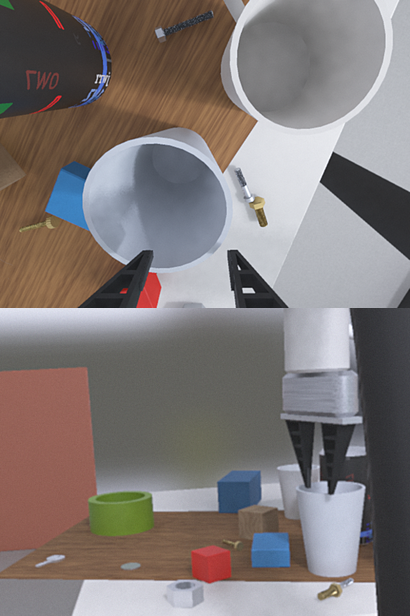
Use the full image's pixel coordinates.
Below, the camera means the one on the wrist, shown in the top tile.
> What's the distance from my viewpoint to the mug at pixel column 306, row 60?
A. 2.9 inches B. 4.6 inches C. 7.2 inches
C
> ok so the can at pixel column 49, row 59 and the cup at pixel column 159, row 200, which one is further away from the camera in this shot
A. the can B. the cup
B
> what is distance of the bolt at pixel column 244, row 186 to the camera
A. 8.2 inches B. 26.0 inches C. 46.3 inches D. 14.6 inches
A
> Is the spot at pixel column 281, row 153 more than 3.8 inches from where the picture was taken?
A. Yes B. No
A
